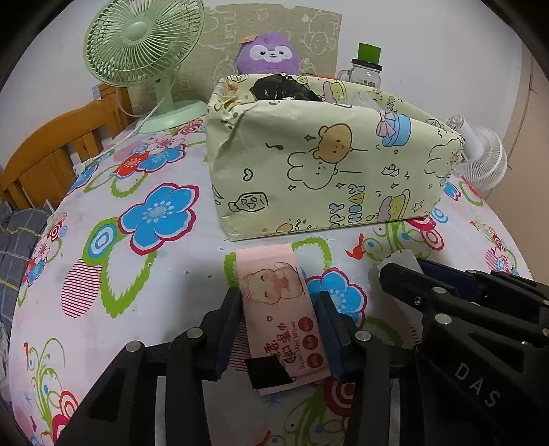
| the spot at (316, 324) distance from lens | 11.0 cm |
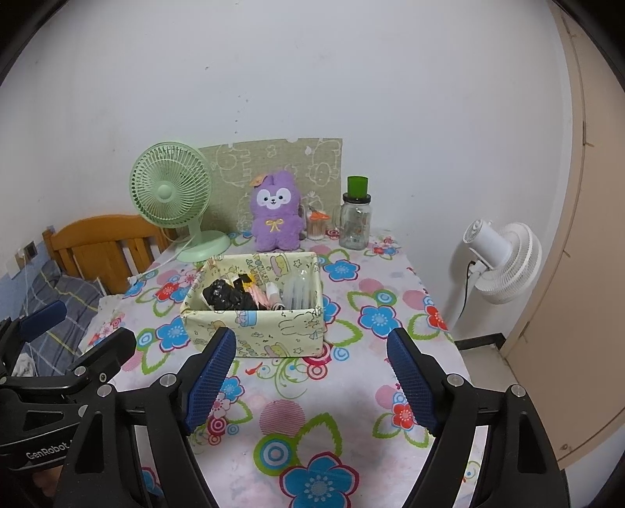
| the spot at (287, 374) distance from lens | 31.9 cm |
